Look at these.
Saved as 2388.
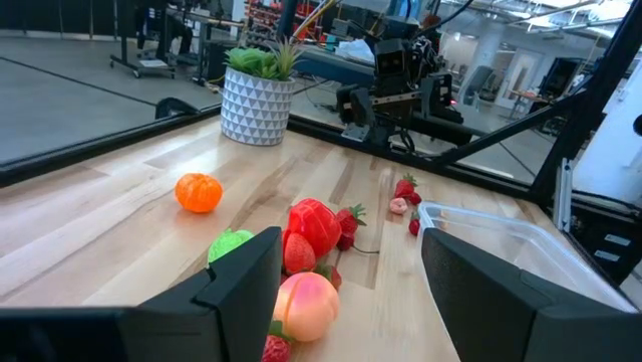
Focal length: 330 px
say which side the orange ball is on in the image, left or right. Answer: left
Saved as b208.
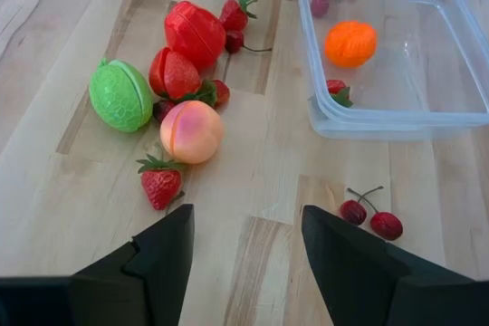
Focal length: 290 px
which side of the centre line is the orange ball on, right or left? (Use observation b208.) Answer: right
